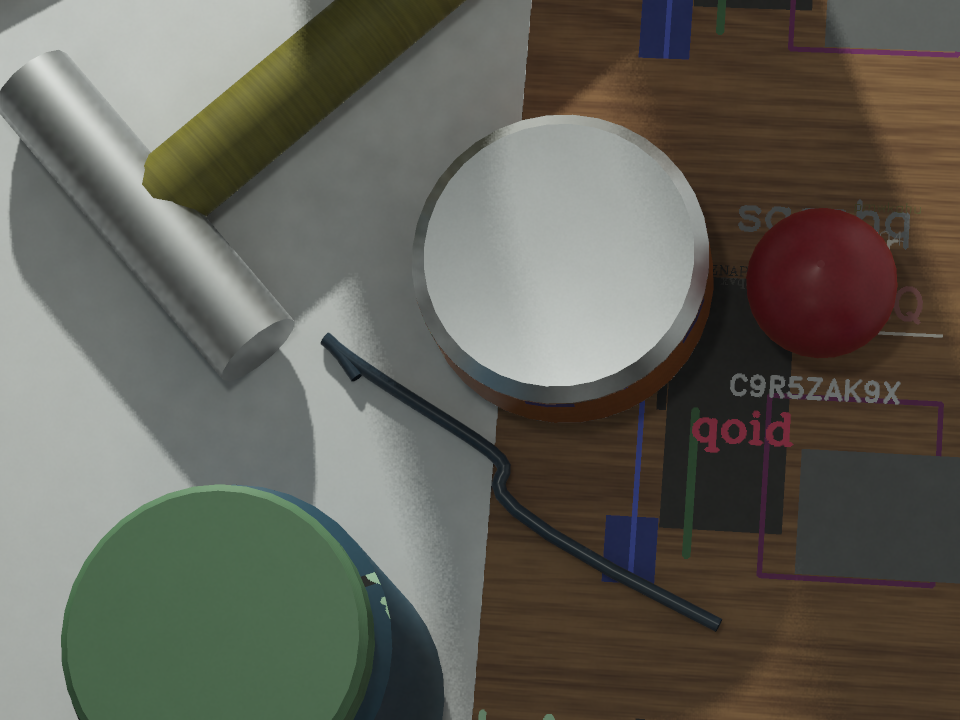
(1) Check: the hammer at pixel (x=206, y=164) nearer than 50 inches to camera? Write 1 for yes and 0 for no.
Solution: 1
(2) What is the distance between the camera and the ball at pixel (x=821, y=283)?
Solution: 34.4 inches
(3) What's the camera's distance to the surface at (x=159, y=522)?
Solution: 31.0 inches
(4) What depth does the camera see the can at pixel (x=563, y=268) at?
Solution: 35.0 inches
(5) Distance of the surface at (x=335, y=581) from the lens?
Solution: 30.7 inches
